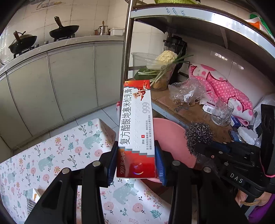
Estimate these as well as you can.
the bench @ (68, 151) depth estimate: 0.24 m
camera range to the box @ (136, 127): 0.12 m
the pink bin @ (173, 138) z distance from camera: 0.38 m
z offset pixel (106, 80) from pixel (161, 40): 0.31 m
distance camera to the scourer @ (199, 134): 0.15 m
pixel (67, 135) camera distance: 0.27 m
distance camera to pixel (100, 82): 0.93 m
